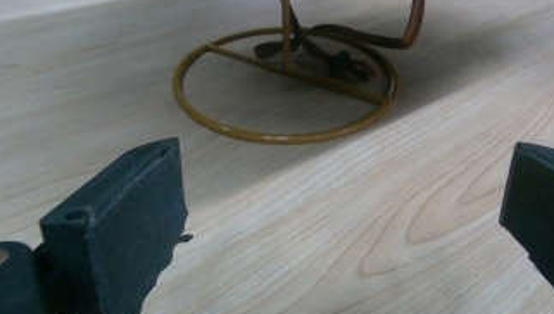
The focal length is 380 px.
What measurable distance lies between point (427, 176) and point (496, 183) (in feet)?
0.118

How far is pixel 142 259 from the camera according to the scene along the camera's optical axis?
78 mm

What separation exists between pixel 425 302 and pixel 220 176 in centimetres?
11.4

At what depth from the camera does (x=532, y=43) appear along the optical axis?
314 mm

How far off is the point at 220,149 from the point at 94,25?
0.742 feet

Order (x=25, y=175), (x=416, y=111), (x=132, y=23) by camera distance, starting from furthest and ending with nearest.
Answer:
(x=132, y=23), (x=416, y=111), (x=25, y=175)

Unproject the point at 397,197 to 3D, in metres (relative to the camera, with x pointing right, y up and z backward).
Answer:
(0.060, -0.020, -0.182)

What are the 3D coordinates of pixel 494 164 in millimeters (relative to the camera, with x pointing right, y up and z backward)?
(120, -4, -197)

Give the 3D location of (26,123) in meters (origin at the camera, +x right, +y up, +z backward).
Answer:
(-0.152, 0.021, -0.240)

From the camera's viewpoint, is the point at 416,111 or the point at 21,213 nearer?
the point at 21,213

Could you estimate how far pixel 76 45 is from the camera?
1.055 feet

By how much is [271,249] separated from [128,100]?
154 millimetres

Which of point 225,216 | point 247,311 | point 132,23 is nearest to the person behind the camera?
point 247,311

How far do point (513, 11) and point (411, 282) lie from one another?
365mm

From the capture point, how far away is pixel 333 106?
246 mm

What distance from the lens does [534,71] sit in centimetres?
27.6

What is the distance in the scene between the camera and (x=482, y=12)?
1.210 ft

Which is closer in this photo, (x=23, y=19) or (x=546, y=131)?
(x=546, y=131)

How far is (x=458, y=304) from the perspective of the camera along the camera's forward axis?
0.140m

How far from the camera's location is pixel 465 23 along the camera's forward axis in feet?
1.143

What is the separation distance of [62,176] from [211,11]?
0.781ft

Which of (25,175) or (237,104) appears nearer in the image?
(25,175)

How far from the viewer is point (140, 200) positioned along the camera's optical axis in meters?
0.077
